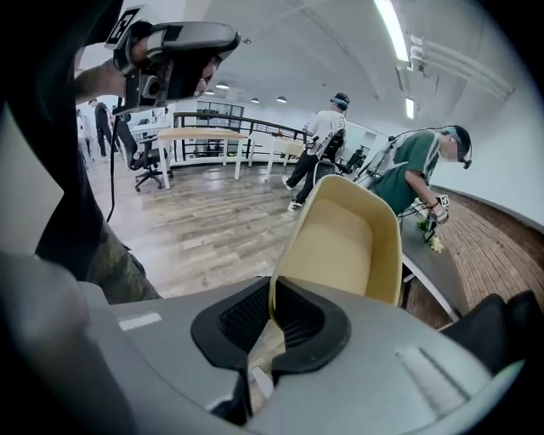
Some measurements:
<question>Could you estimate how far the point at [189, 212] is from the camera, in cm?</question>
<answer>131.3 centimetres</answer>
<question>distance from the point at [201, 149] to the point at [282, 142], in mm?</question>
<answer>1620 millimetres</answer>
